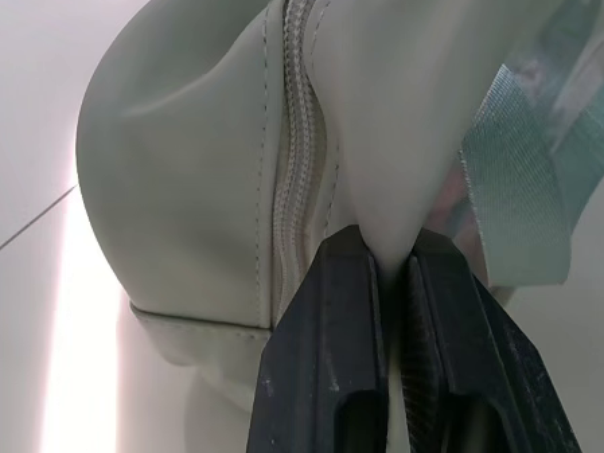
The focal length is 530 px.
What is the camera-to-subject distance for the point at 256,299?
5.13 inches

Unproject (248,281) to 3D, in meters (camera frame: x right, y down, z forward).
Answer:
(-0.013, 0.013, 0.128)

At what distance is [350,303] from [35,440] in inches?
7.18

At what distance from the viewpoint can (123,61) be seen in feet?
0.400

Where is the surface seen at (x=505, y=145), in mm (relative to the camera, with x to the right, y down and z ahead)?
(44, -17, 111)

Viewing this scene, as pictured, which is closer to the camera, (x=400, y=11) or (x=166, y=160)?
(x=400, y=11)

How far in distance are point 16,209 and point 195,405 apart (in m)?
0.143

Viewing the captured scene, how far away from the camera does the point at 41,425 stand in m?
0.207

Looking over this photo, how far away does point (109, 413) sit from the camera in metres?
0.208

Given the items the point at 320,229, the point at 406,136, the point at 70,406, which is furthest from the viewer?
the point at 70,406

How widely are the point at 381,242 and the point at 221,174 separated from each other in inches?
1.72

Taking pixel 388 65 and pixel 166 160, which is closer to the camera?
pixel 388 65

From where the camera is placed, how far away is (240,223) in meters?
0.119

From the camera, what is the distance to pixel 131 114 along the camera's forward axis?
0.386 ft

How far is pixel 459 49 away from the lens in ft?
0.265

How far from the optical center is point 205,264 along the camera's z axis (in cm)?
13.0

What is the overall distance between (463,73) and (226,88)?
0.153 ft

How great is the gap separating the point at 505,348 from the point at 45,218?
0.253m

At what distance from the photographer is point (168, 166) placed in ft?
0.388

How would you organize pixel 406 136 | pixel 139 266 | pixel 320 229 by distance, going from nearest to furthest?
pixel 406 136 < pixel 320 229 < pixel 139 266

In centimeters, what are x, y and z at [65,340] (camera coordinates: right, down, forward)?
(-9.8, 4.8, 22.8)

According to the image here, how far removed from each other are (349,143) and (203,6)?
5.7 centimetres

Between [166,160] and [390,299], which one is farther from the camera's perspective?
[166,160]
